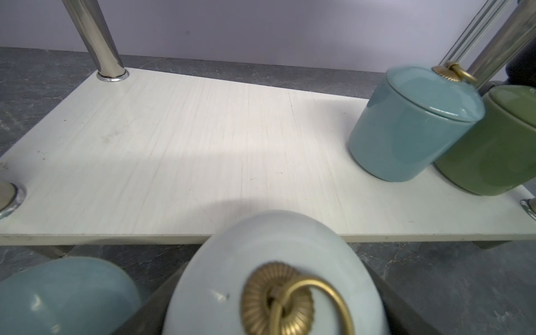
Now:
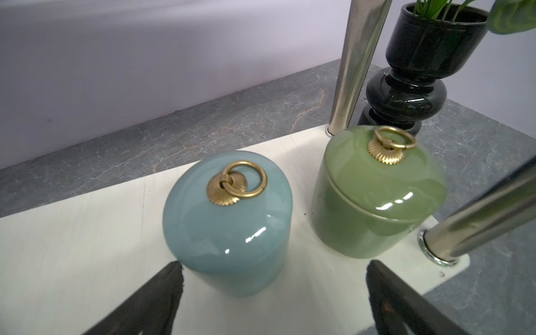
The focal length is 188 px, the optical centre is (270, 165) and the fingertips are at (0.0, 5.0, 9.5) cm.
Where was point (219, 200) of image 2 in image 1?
[443, 76]
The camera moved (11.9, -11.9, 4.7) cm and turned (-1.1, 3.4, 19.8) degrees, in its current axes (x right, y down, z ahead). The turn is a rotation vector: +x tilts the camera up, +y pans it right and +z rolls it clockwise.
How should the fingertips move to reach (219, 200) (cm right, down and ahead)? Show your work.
Same point in image 1: (443, 76)
Lens distortion: small
Corrected for the turn = (443, 76) rotated by (1.1, -3.4, -19.8) degrees = (387, 26)
Shift in y = 26 - 200 = -174 px
Pixels from centre = 26 - 165 = -139 px
Depth = (focal length * move down - pixels from centre * move ahead) / shift = (188 * (-11.9) - (-139) * 4.7) / (-174) = (-2237.2 - (-653.3)) / (-174) = -1583.9 / (-174) = 9.1 cm
Right of the camera = (x - centre x) * depth / focal length = (219 - 270) * 9.1 / 188 = -2.5 cm
Down from the camera = (y - centre y) * depth / focal length = (200 - 165) * 9.1 / 188 = 1.7 cm
Offset = (right, down, depth) - fingertips = (-2.5, 1.7, 9.1) - (0.0, 5.0, 9.5) = (-2.5, -3.3, -0.4) cm
Between the fingers? no
